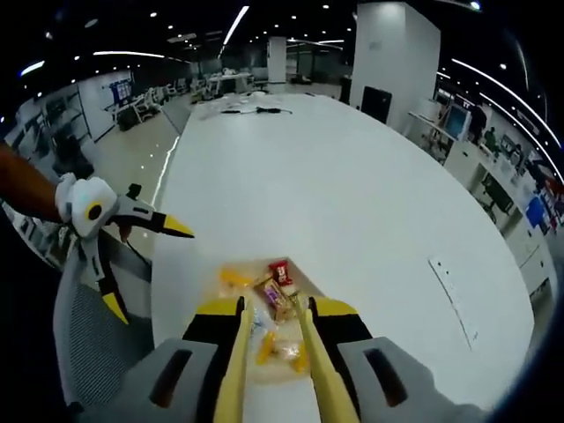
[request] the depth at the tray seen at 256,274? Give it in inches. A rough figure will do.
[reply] 12 inches.
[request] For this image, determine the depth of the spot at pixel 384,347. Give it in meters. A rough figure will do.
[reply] 0.05 meters.
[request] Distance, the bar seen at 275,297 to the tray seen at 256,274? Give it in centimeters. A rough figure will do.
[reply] 6 centimeters.
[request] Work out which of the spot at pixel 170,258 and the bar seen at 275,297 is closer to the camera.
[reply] The bar seen at 275,297.
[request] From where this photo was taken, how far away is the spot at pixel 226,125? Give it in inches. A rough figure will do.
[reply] 32 inches.
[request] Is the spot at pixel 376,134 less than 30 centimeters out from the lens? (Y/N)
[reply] N.
